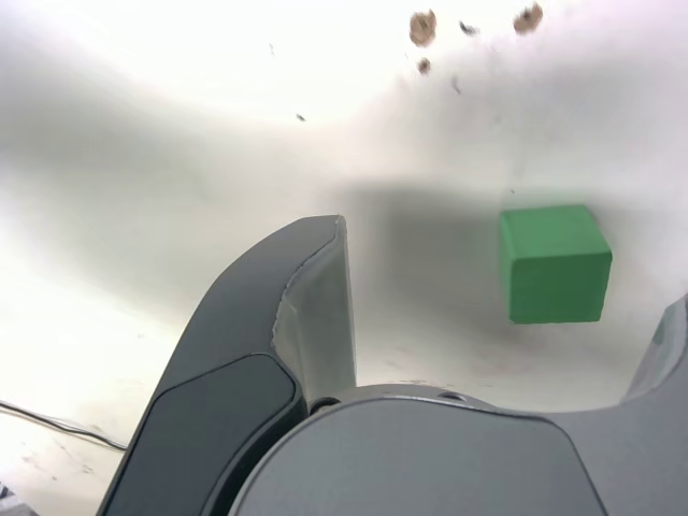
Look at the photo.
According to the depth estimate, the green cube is 17.4cm from the camera.
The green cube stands 4.2cm high.
